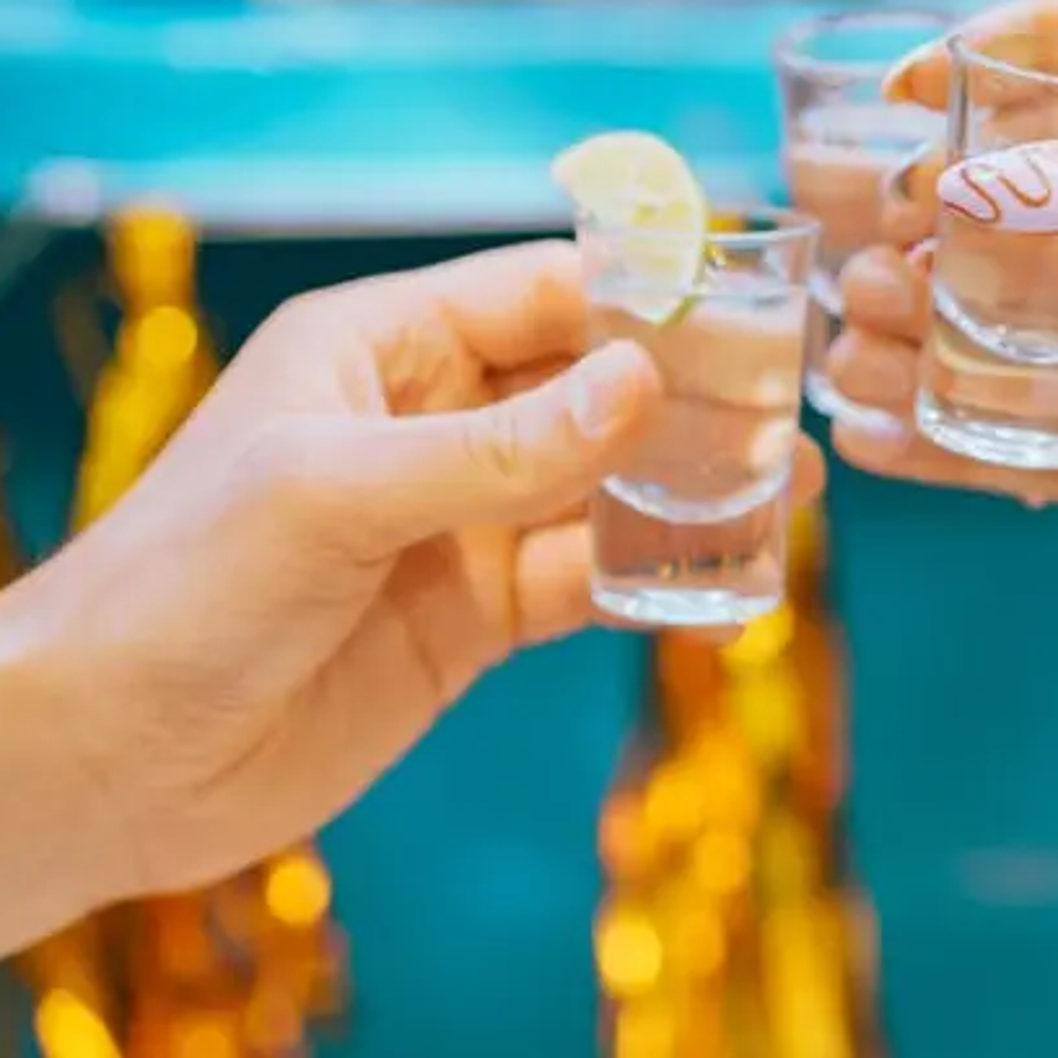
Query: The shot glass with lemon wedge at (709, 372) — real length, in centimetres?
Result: I'd put the shot glass with lemon wedge at (709, 372) at 7.2 cm.
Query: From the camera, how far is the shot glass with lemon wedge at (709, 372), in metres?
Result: It's 0.521 m away.
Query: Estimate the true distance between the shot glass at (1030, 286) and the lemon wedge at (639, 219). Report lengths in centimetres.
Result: Around 5.8 cm.
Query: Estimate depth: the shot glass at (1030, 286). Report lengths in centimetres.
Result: Its depth is about 50.5 cm.
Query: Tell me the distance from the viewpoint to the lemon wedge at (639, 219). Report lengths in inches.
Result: Depth: 20.2 in.
